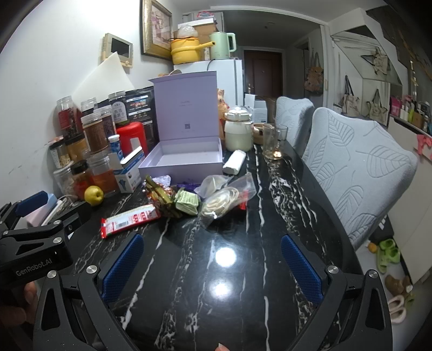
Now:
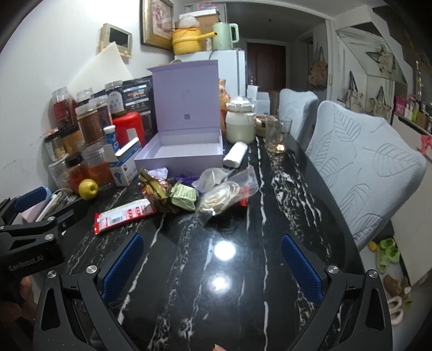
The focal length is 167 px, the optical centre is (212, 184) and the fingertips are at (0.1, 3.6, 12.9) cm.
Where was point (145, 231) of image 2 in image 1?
[150, 234]
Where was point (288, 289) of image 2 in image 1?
[287, 285]
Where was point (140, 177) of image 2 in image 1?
[145, 184]
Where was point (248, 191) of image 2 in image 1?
[246, 195]
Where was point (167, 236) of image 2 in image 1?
[171, 240]
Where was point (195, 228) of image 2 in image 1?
[198, 231]
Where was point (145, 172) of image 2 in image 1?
[150, 179]
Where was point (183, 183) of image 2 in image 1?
[186, 190]
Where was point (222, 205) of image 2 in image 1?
[223, 208]
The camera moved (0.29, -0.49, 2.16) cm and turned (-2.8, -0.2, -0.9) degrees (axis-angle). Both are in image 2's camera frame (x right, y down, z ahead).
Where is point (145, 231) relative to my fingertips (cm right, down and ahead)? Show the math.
In image 1: (150, 234)
Lens distortion: small
With the camera's turn undone = (150, 234) rotated by (2.8, 0.2, 0.9) degrees = (151, 224)
Parallax in y = 224 - 231 = -7 px, too small to triangulate
Depth ≈ 27.1 cm
Right of the camera ≈ -11.9 cm
Down from the camera ≈ 8.4 cm
Offset = (right, down, depth) - fingertips = (-11.9, 8.4, 27.1) - (0.1, 3.6, 12.9) = (-12.0, 4.8, 14.2) cm
Between the fingers? no
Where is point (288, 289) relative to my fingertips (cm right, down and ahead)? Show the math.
In image 1: (287, 285)
Lens distortion: too large to triangulate
Depth ≈ 17.4 cm
Right of the camera ≈ 10.3 cm
Down from the camera ≈ 14.2 cm
Offset = (right, down, depth) - fingertips = (10.3, 14.2, 17.4) - (0.1, 3.6, 12.9) = (10.2, 10.6, 4.5) cm
Between the fingers? no
